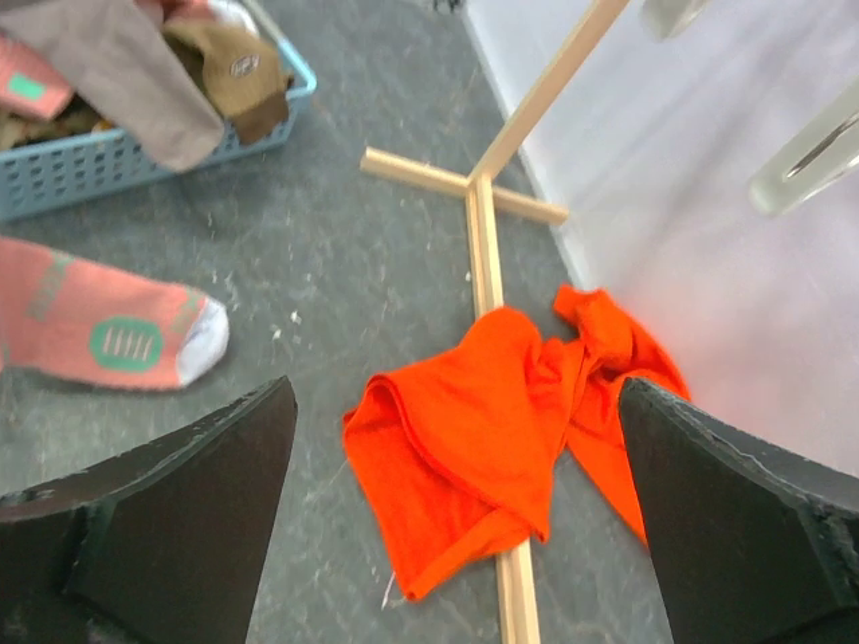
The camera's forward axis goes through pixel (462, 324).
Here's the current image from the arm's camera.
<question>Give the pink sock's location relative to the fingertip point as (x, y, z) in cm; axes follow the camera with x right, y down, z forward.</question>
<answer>(-28.6, -2.7, 23.8)</answer>
